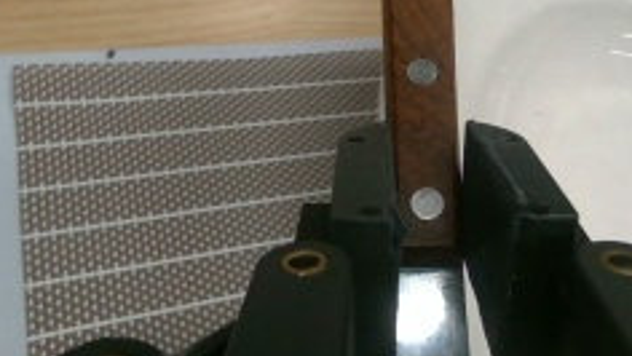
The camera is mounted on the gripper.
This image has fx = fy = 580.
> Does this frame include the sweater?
no
> What's the camera depth reading for the spot at (520,333)? I need it in millimeters. Use a full sentence.
From where the picture was taken, the spot at (520,333) is about 77 mm away.
> Point to the wooden-handled knife.
(416,62)
